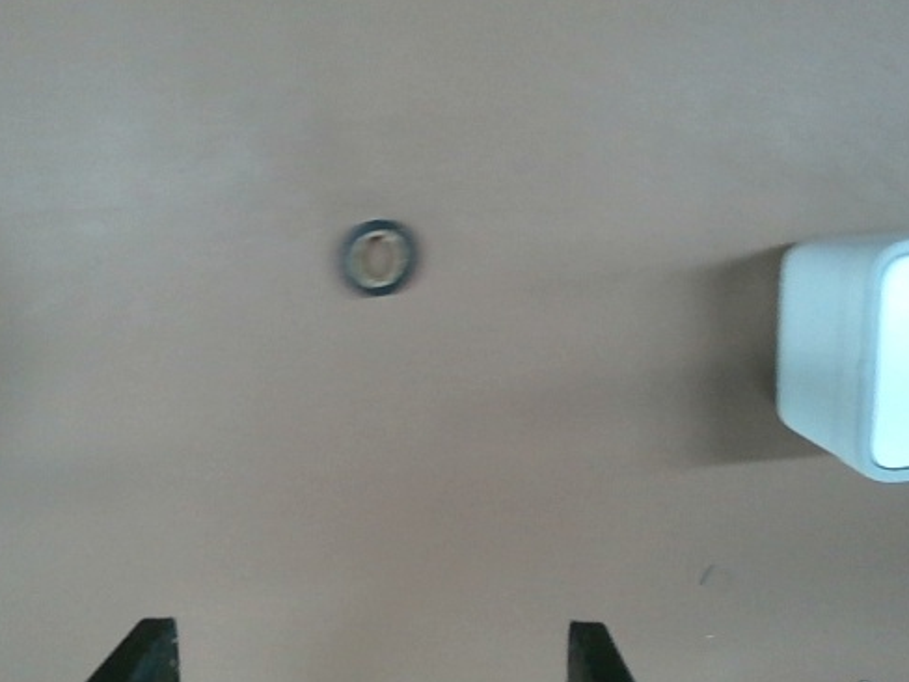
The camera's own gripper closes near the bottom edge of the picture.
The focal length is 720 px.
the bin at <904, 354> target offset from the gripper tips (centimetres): 29.7 right, 6.5 up and 26.6 forward
